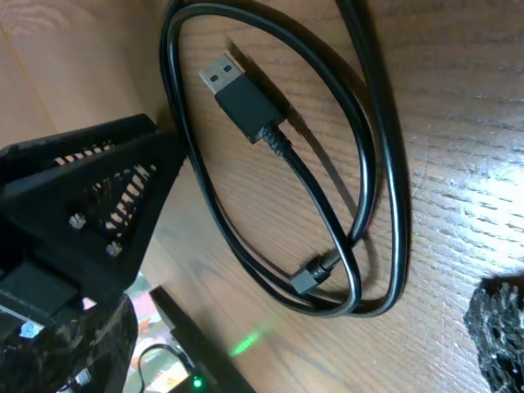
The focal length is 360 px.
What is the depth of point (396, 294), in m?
0.106
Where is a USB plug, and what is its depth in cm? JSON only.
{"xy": [245, 103], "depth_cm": 11.4}
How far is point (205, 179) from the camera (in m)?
0.184
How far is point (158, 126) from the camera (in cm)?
20.9
